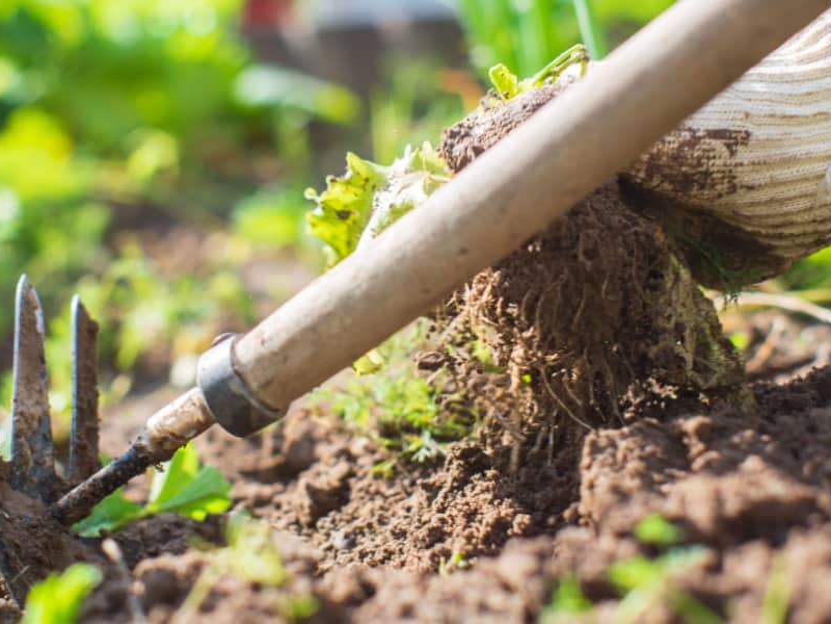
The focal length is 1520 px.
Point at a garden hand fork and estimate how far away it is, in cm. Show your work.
Location: (29, 444)
Edges: (23, 276), (26, 596)
Size in the image = √((26 - 23)² + (596 - 276)²) = 320 px
Real size ≈ 14.9 cm
Distance from the camera = focal length · real size / size in the image = 1520 · 14.9 / 320 = 70.8 cm
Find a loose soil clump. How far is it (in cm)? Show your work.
Location: (578, 311)
Edges: (485, 103), (619, 418)
Size in the image = √((619 - 485)² + (418 - 103)²) = 342 px
Real size ≈ 15.0 cm
Distance from the camera = focal length · real size / size in the image = 1520 · 15.0 / 342 = 66.7 cm
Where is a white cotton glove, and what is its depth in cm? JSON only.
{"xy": [780, 159], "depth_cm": 66.4}
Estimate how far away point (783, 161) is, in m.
0.665
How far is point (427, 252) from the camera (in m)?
0.588
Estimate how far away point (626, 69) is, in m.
0.568
